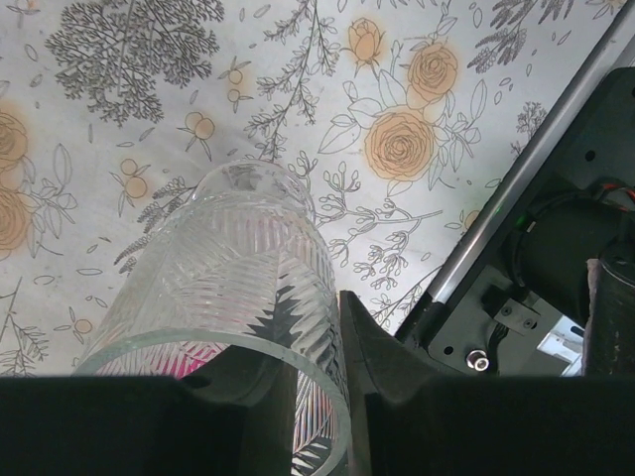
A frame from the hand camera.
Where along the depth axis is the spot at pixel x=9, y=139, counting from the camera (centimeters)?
~20.6 cm.
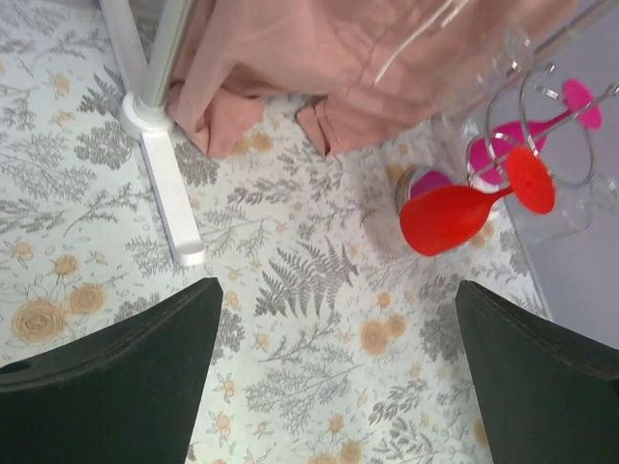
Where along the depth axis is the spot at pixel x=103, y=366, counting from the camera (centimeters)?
~8.1 cm.
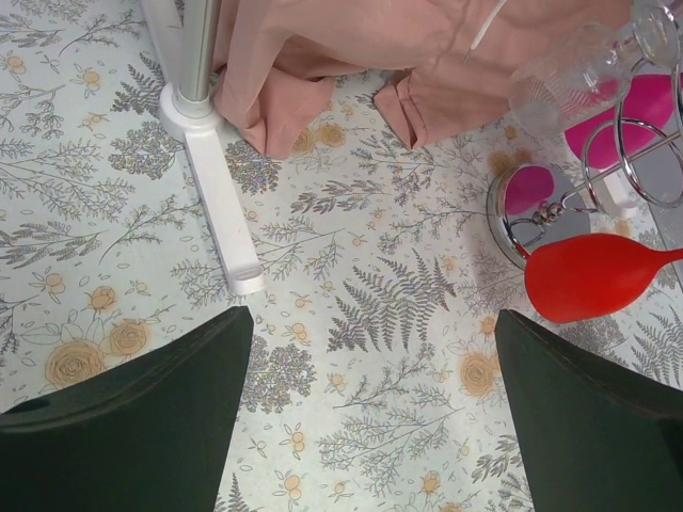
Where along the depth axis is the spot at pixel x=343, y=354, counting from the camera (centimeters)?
~43.8 cm.
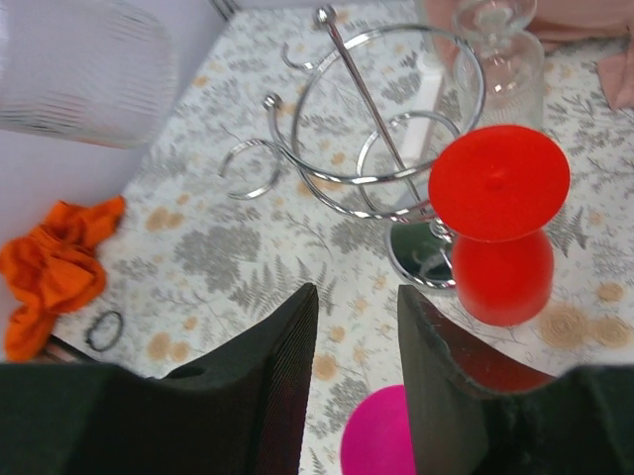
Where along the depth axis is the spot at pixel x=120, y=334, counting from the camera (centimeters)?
~64.8 cm.
